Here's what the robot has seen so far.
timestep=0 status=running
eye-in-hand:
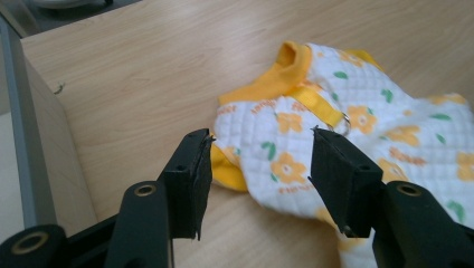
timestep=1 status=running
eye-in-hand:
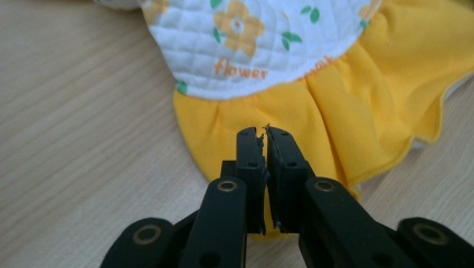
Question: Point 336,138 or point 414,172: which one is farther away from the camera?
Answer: Point 414,172.

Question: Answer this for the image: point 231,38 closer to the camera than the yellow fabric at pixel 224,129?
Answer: No.

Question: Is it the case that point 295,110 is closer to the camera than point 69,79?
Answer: Yes.

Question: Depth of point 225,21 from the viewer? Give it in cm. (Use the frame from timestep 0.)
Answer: 34.6 cm.

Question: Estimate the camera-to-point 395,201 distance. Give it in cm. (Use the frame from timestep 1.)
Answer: 12.3 cm.

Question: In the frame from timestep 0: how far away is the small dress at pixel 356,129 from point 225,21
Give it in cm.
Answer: 24.0 cm.

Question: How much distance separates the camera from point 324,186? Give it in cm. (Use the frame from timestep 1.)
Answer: 7.3 cm.

